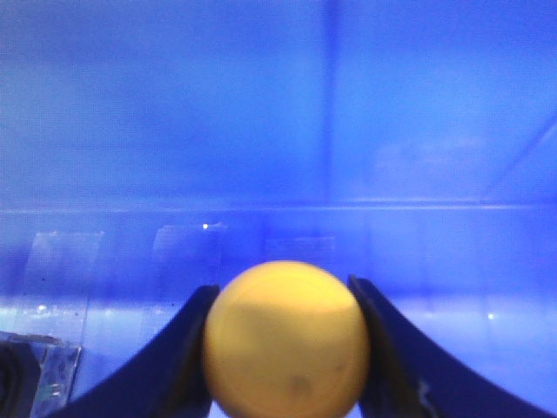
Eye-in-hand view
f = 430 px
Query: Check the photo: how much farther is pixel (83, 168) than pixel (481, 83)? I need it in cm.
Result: 5.3 centimeters, approximately.
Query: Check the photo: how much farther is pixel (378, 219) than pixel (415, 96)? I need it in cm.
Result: 5.7 centimeters, approximately.
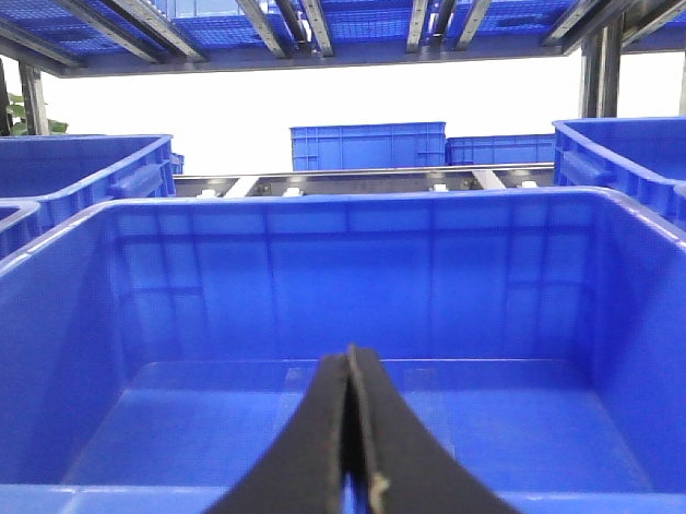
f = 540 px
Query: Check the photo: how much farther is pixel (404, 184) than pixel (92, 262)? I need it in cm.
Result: 69.4 centimeters, approximately.
